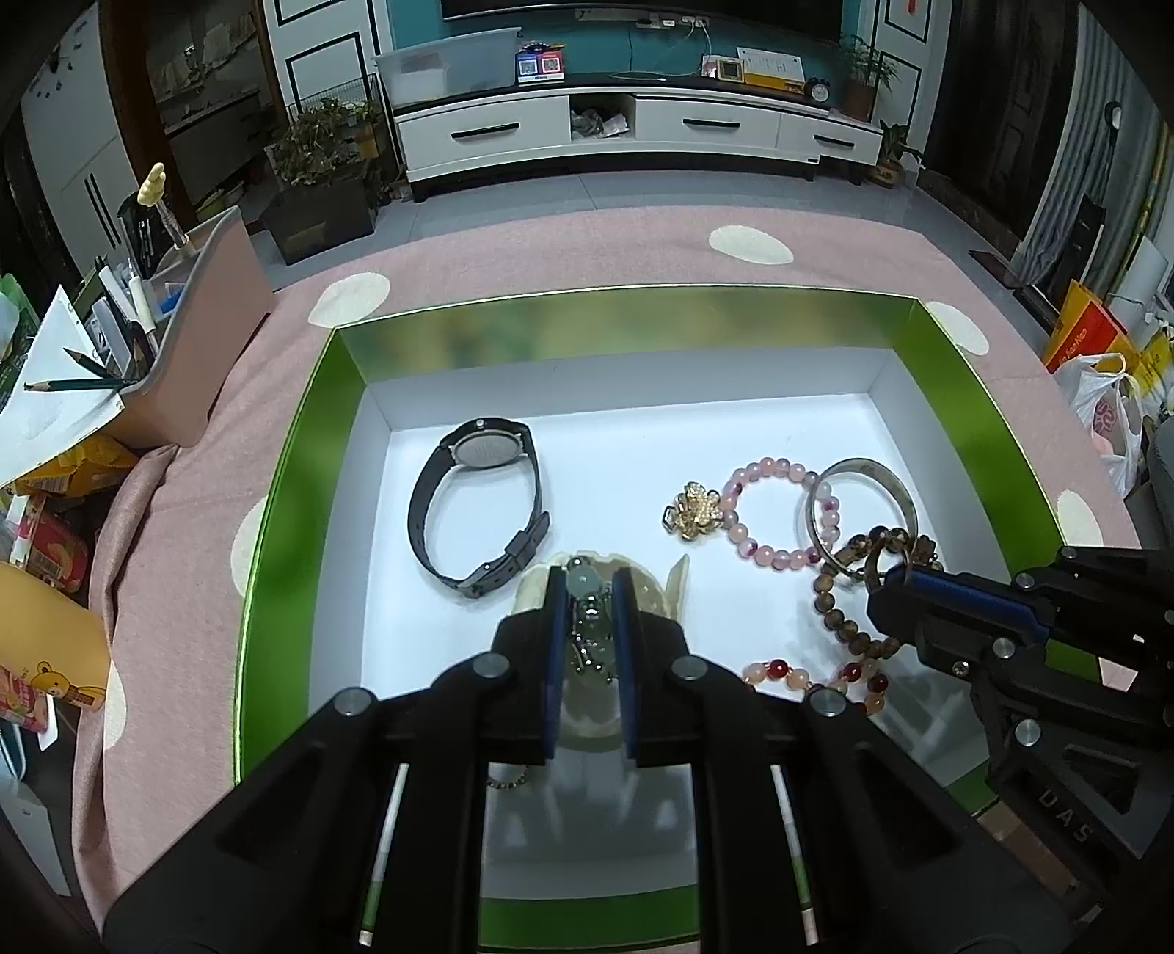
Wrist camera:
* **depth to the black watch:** 187mm
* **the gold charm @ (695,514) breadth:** 22mm
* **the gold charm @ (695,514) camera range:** 177mm
